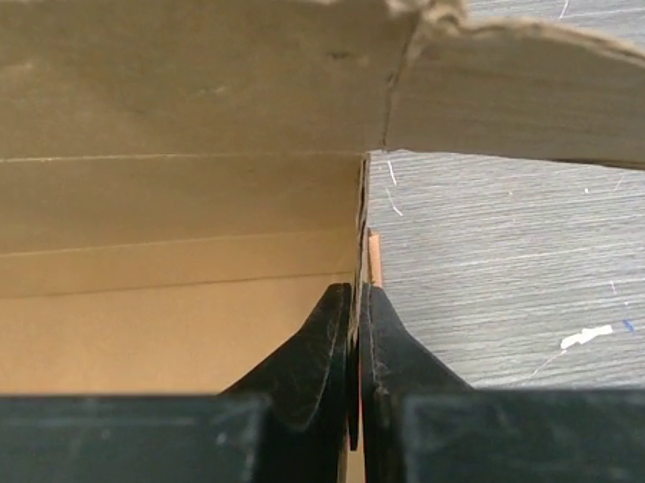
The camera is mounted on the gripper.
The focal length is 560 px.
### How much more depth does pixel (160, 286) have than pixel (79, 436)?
~295 millimetres

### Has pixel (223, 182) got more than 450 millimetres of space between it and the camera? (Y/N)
N

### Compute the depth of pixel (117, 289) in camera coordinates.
~331 millimetres

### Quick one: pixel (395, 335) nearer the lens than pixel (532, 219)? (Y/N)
Y

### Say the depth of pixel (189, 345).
~322 millimetres

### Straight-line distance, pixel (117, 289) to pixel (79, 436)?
~315 millimetres

